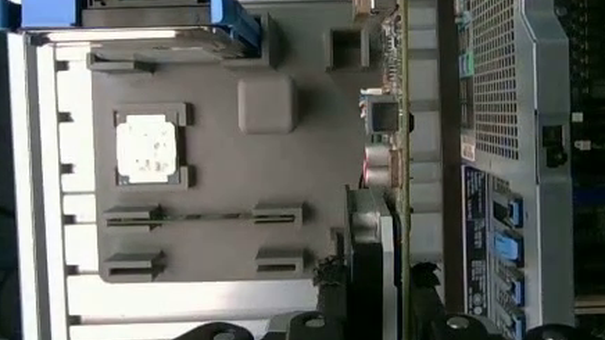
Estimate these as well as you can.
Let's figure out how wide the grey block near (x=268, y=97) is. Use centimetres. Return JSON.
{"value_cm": 2.9}
